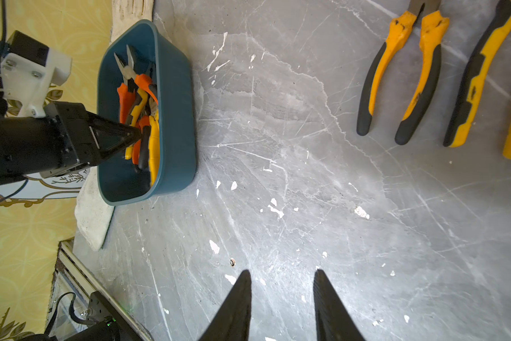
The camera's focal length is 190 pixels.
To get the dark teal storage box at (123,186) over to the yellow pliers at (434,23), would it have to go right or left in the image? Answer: Right
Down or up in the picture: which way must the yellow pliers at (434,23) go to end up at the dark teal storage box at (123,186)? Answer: Down
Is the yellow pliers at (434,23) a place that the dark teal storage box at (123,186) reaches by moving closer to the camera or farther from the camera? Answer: Closer
